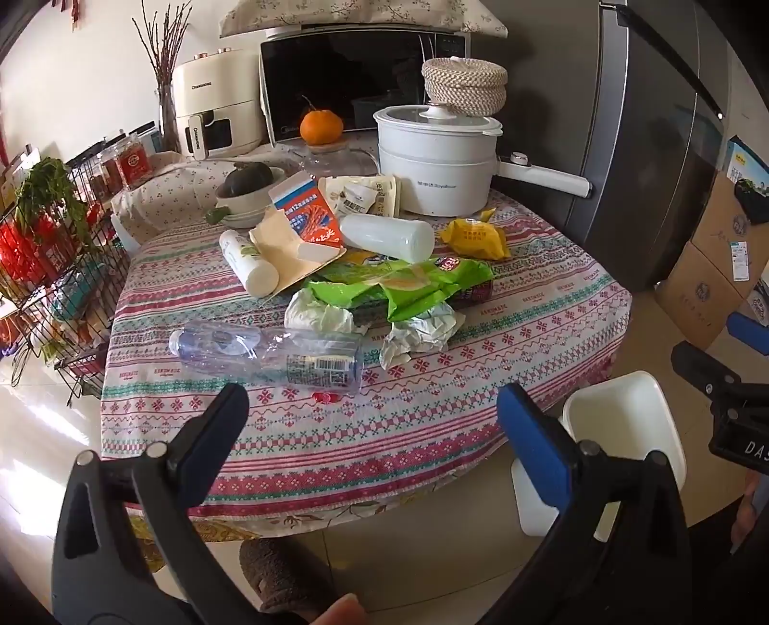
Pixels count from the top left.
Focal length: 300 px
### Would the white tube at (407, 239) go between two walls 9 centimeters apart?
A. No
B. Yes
B

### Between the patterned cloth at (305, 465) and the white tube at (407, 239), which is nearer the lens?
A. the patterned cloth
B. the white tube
A

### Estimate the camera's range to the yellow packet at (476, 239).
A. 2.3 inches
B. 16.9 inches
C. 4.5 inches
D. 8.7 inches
B

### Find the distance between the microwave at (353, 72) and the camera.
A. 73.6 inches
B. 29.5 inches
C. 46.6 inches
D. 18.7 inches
D

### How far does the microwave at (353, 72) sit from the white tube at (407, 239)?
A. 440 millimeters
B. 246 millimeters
A

